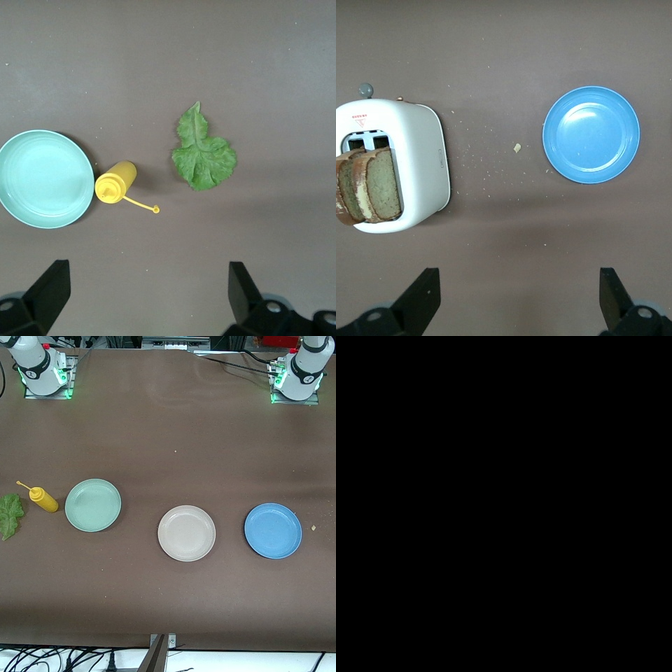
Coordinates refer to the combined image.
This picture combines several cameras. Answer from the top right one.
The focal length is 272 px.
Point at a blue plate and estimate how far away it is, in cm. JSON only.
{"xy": [592, 135], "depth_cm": 57.2}
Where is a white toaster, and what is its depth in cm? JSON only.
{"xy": [416, 168], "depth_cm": 45.0}
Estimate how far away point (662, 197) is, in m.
0.59
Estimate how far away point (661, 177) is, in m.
0.59
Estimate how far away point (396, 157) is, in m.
0.43
